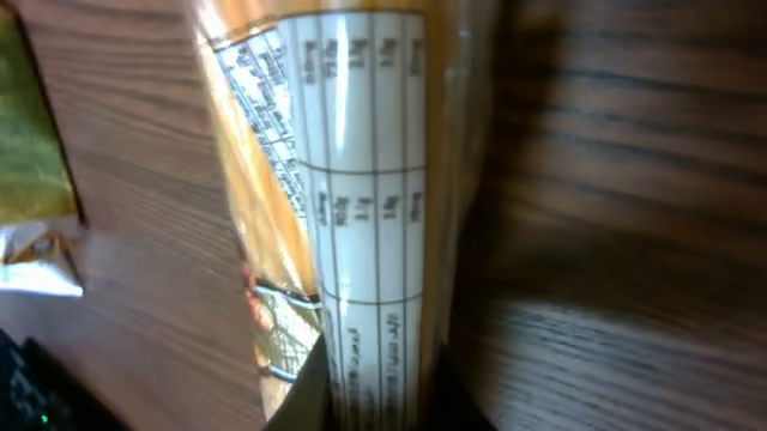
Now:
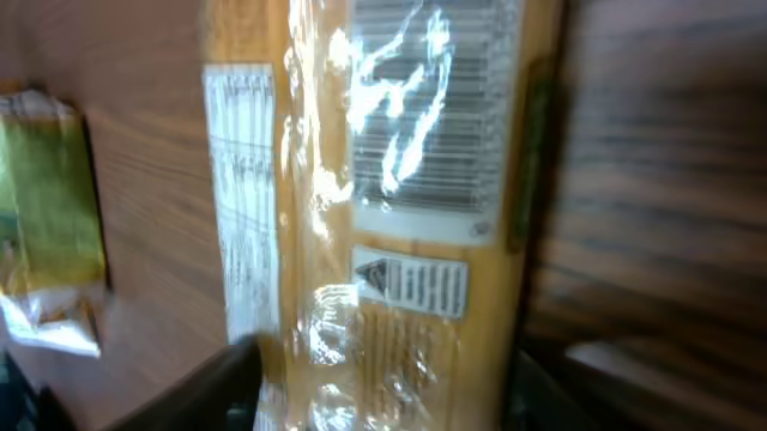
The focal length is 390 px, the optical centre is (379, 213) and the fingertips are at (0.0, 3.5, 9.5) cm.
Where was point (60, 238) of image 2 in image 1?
[15, 164]
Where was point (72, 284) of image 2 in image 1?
[39, 218]
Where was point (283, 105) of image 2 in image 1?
out of view
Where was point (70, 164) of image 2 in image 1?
[11, 74]
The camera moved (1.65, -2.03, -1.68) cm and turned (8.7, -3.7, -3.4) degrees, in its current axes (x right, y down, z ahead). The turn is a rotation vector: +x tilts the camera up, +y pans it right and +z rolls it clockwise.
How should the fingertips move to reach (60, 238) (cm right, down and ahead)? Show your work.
In image 1: (15, 164)
Lens distortion: small
Without the rotation = (15, 164) rotated by (-8.7, 3.7, 3.4) degrees = (65, 205)
Disparity in y = 205 - 238 = -33 px
Pixels from centre = 205 - 213 = -8 px
Depth = (focal length × move down - pixels from centre × move ahead) / disparity = (390 × (-2.03) - (-8) × (-1.68)) / (-33) = (-791.7 - 13.44) / (-33) = -805.14 / (-33) = 24.4 cm
Right of the camera ≈ -20.3 cm
Down from the camera ≈ 1.6 cm
From the fingertips = (right, down, depth) - fingertips = (-20.3, 1.6, 24.4) - (0.0, 3.5, 9.5) = (-20.3, -1.9, 14.9) cm
Is that point where the fingertips would close? no
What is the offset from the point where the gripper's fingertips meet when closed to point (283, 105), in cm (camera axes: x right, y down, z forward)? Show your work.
In image 1: out of view, so can't triangulate
Estimated depth ≈ 8.1 cm
Right of the camera = (x - centre x) × depth / focal length = (283 - 379) × 8.1 / 390 = -2.0 cm
Down from the camera = (y - centre y) × depth / focal length = (105 - 213) × 8.1 / 390 = -2.2 cm
From the fingertips = (right, down, depth) - fingertips = (-2.0, -2.2, 8.1) - (0.0, 3.5, 9.5) = (-2.0, -5.7, -1.4) cm
Is that point where the fingertips would close? no
